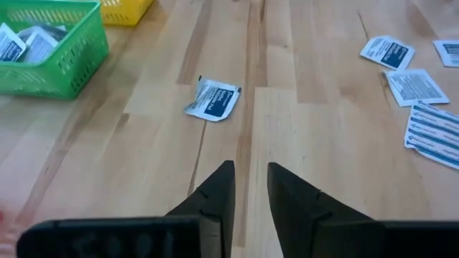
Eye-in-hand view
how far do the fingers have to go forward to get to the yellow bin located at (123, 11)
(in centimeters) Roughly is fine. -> 24 cm
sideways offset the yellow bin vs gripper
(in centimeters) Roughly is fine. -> 15 cm to the left
